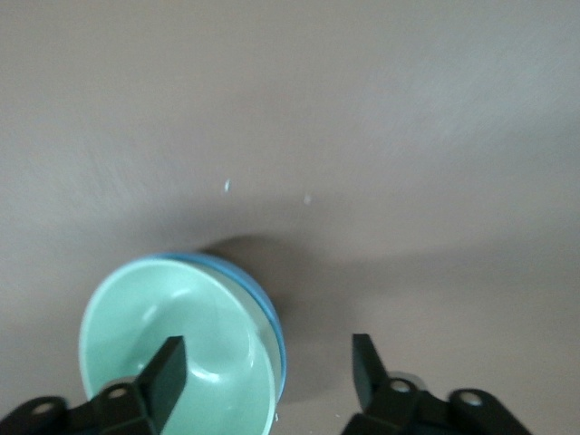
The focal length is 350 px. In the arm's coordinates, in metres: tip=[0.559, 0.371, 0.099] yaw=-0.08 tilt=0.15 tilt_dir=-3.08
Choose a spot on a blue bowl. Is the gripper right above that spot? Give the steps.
Blue bowl: at (269, 309)
Going straight down, the gripper lands at: (295, 282)
Gap right in the image ~ -0.008 m
Gap up in the image ~ 0.000 m
Image right, in the arm's axes = (cos(yaw), sin(yaw)) = (cos(-0.08), sin(-0.08)) = (0.997, -0.080)
Image up, in the arm's axes = (-sin(yaw), cos(yaw)) = (0.080, 0.997)
Move = gap right * image right + gap up * image up = -0.008 * (0.997, -0.080) + 0.000 * (0.080, 0.997) = (-0.008, 0.001) m
Goal = tip + move = (0.559, 0.371) + (-0.008, 0.001) = (0.551, 0.372) m
Length of the move = sqrt((-0.008)**2 + 0.001**2) = 0.008 m
Lined up (within 0.02 m)? 0.008 < 0.02, so yes
